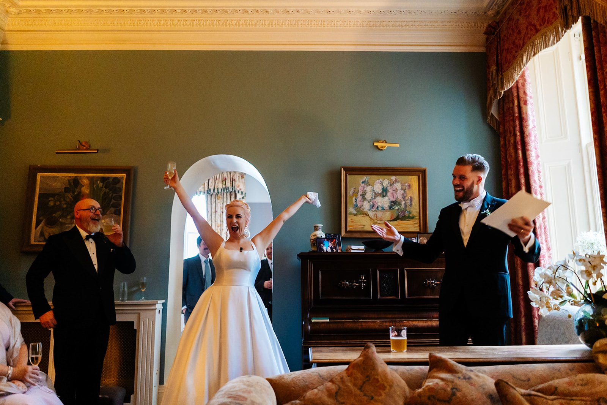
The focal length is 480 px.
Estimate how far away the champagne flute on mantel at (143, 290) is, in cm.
433.2
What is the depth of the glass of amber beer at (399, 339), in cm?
223.6
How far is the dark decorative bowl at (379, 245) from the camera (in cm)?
418.0
